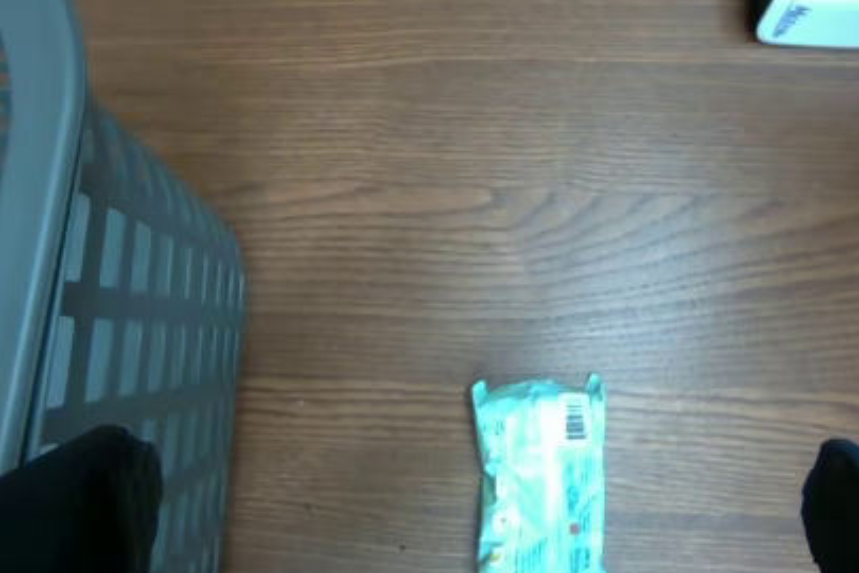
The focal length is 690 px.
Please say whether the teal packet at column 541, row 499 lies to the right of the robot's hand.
yes
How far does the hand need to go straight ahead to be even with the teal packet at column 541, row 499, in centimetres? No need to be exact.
approx. 21 cm
